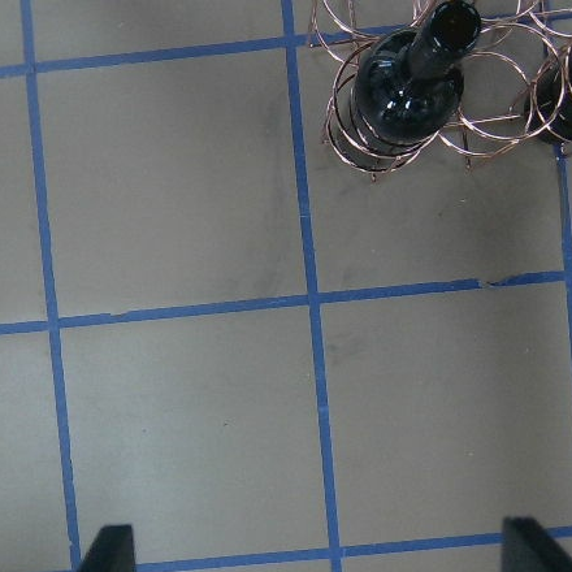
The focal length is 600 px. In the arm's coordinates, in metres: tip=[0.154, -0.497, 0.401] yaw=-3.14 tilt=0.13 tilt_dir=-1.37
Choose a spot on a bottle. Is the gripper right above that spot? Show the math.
Bottle: pixel (406, 96)
Spot straight below the gripper: (295, 387)
Error right in the image ≈ 0.069 m
Error up in the image ≈ 0.199 m
Image right, in the arm's axes = (cos(yaw), sin(yaw)) = (cos(-3.14), sin(-3.14)) = (-1.000, -0.002)
Image up, in the arm's axes = (-sin(yaw), cos(yaw)) = (0.002, -1.000)
Move = error right * image right + error up * image up = 0.069 * (-1.000, -0.002) + 0.199 * (0.002, -1.000) = (-0.069, -0.199) m
New position = tip + move = (0.154, -0.497) + (-0.069, -0.199) = (0.085, -0.696) m
Distance to move = sqrt((-0.069)^2 + (-0.199)^2) = 0.211 m
Lined up (within 0.02 m)? 0.211 >= 0.02, so no
